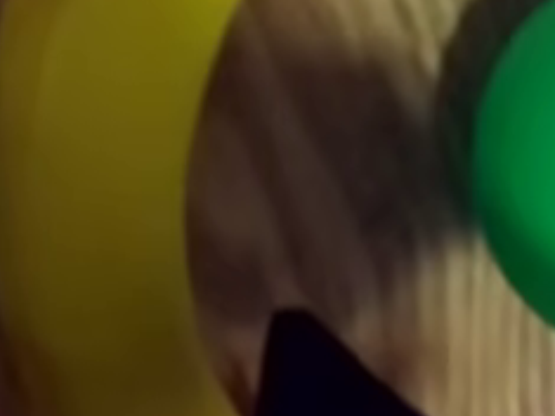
1. Find the distance between the yellow banana near (116, 183) and the camera.
124 millimeters.
2. Find the distance between the spot at pixel (289, 79) and the camera.
161 millimeters.
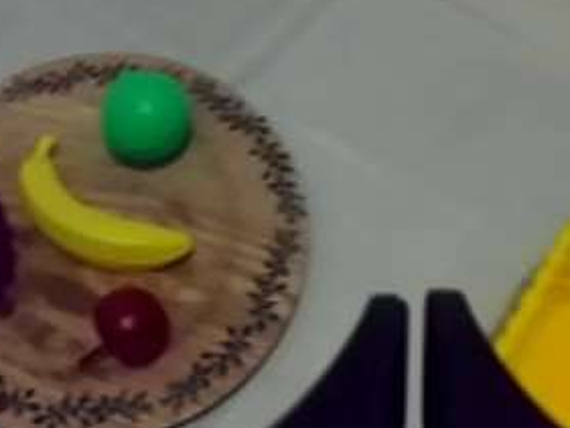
3. Find the distance between the spot at pixel (305, 153) and the camera.
577 millimeters.
4. Find the distance between the board near (232, 299) and the camera.
508 millimeters.
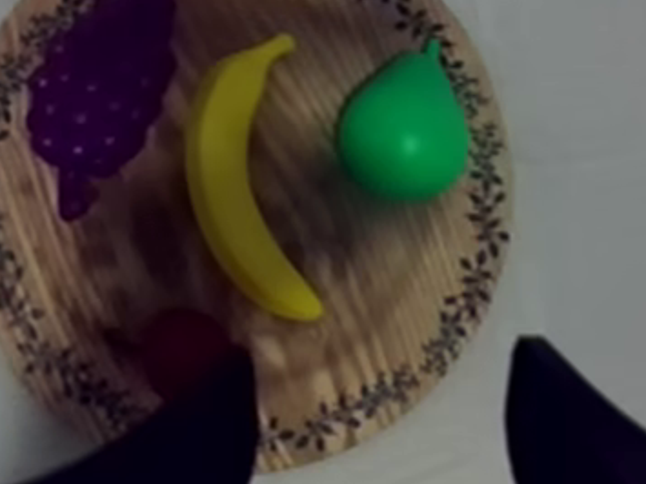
5. Find the distance between the banana near (237, 182) and the camera.
335 millimeters.
6. Find the distance between the spot at pixel (621, 68) and the camera.
412 millimeters.
